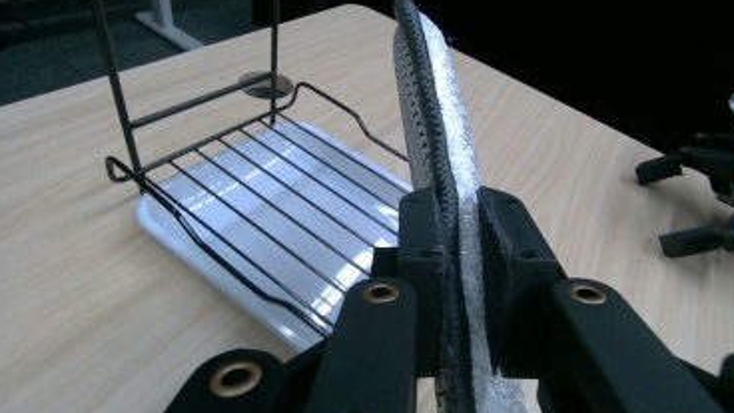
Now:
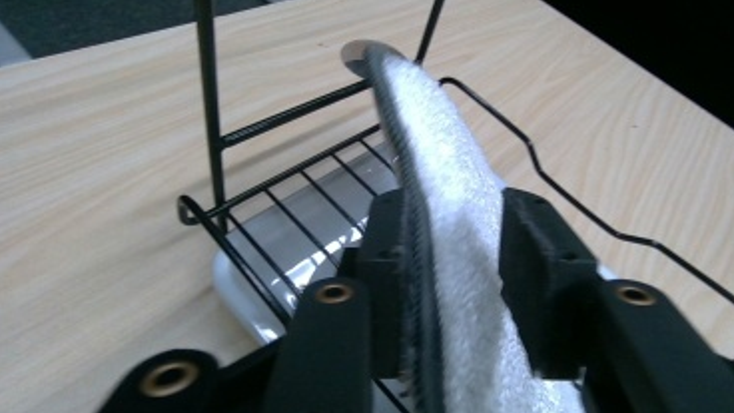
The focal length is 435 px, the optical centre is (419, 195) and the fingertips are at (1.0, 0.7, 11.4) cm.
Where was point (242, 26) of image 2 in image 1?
[161, 70]
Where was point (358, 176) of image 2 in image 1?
[238, 150]
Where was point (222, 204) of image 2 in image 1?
[139, 170]
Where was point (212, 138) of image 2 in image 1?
[124, 121]
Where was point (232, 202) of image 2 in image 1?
[146, 168]
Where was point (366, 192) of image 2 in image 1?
[249, 164]
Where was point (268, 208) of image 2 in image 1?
[174, 174]
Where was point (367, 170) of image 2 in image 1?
[248, 150]
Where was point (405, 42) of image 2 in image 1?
[292, 69]
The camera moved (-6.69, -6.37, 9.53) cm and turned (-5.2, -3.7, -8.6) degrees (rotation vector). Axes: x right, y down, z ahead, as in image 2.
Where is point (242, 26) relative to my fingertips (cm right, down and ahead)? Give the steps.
Same point in image 1: (161, 70)
Lens distortion: small
Corrected for the turn = (161, 70) rotated by (5.2, 3.7, 8.6) degrees = (214, -4)
Disparity in y = -4 - 26 = -30 px
Pixels from centre = -4 - 195 = -199 px
Depth = (focal length * move down - pixels from centre * move ahead) / disparity = (435 * (-6.37) - (-199) * 9.53) / (-30) = (-2770.95 - (-1896.47)) / (-30) = -874.48 / (-30) = 29.1 cm
Right of the camera ≈ -11.9 cm
Down from the camera ≈ -11.4 cm
Offset = (right, down, depth) - fingertips = (-11.9, -11.4, 29.1) - (1.0, 0.7, 11.4) = (-12.9, -12.1, 17.7) cm
Between the fingers? no
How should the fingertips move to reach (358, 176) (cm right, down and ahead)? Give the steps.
Same point in image 1: (238, 150)
Lens distortion: small
Corrected for the turn = (238, 150) rotated by (5.2, 3.7, 8.6) degrees = (279, 87)
Disparity in y = 87 - 176 = -89 px
Pixels from centre = 87 - 195 = -108 px
Depth = (focal length * move down - pixels from centre * move ahead) / disparity = (435 * (-6.37) - (-108) * 9.53) / (-89) = (-2770.95 - (-1029.24)) / (-89) = -1741.71 / (-89) = 19.6 cm
Right of the camera = (x - centre x) * depth / focal length = (358 - 419) * 19.6 / 435 = -2.7 cm
Down from the camera = (y - centre y) * depth / focal length = (176 - 195) * 19.6 / 435 = -0.9 cm
Offset = (right, down, depth) - fingertips = (-2.7, -0.9, 19.6) - (1.0, 0.7, 11.4) = (-3.7, -1.6, 8.2) cm
Between the fingers? no
